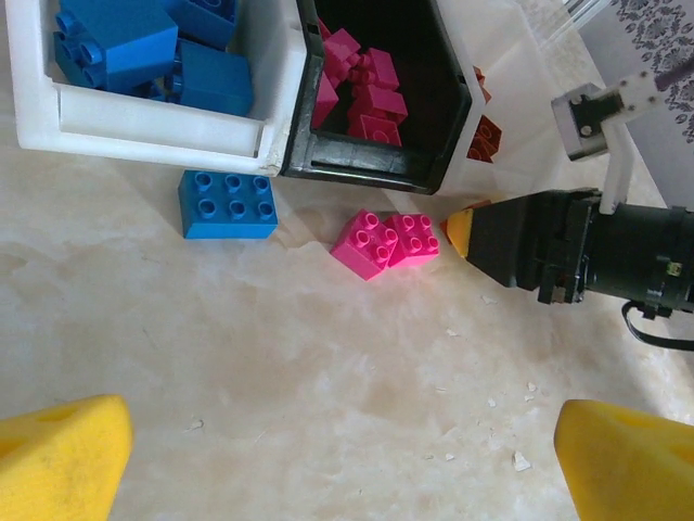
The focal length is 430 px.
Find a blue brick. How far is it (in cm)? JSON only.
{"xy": [222, 205], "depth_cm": 22.4}
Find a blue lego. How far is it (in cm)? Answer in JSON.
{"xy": [210, 78], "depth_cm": 23.3}
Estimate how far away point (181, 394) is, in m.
0.199
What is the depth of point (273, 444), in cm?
21.2
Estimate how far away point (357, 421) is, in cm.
23.9
